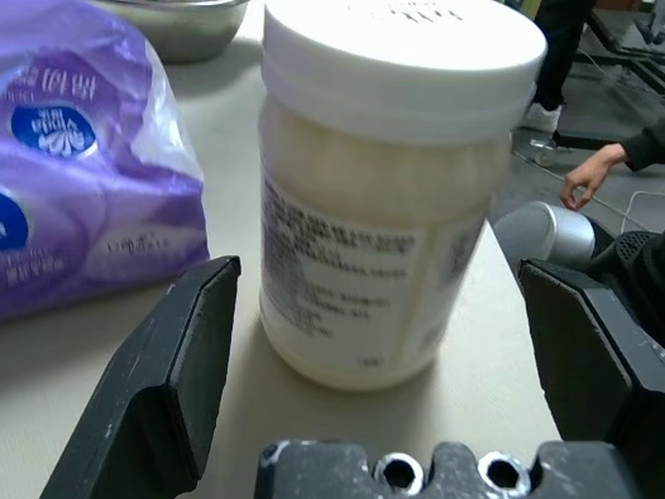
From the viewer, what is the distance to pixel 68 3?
0.163 m

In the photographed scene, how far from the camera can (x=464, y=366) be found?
0.521ft

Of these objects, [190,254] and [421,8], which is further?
[190,254]

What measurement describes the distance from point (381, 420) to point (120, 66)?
0.140 m

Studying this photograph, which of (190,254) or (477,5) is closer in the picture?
(477,5)

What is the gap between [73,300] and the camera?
0.153m

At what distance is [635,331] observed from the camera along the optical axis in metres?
0.077

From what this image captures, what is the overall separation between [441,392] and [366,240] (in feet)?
0.227

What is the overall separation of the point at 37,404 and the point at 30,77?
0.091 metres

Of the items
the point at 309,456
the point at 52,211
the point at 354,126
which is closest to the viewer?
the point at 309,456

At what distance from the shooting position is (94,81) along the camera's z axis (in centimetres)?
15.7

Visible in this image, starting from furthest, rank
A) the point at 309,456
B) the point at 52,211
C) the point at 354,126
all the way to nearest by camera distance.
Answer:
1. the point at 52,211
2. the point at 354,126
3. the point at 309,456

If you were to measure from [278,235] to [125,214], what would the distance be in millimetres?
51

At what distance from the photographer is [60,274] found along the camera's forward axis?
5.53 inches

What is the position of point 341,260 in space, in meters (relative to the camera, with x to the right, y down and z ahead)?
(0.002, 0.003, 0.110)

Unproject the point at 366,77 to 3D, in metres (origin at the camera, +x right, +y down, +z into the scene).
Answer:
(0.006, -0.030, 0.087)

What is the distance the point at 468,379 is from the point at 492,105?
0.094 m

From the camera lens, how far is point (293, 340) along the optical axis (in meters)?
0.135

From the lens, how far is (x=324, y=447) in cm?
6.2

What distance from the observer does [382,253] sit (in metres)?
0.108

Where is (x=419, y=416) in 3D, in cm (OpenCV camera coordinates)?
(2.5, 4.8, 14.4)

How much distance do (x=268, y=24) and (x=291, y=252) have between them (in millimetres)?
49

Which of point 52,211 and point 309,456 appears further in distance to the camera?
point 52,211
